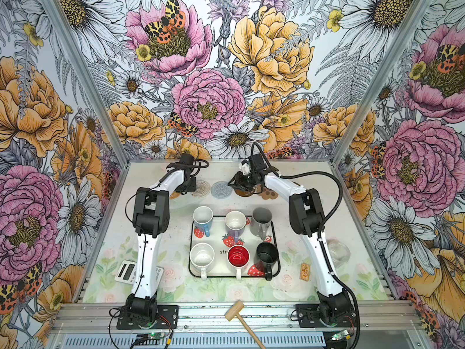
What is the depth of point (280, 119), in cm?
109.1
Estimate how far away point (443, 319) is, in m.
0.671
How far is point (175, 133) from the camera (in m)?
1.156
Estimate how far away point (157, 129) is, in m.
1.127
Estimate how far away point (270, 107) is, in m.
1.040
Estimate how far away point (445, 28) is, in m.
0.670
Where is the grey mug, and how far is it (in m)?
(261, 216), 0.908 m
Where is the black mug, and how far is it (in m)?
(267, 253), 0.880 m
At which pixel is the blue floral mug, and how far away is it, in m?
(202, 215), 0.942 m
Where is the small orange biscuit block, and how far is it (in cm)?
(304, 275), 83.1 cm
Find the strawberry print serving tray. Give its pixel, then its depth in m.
(223, 246), 0.927 m
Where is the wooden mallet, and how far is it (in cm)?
(239, 306), 75.9 cm
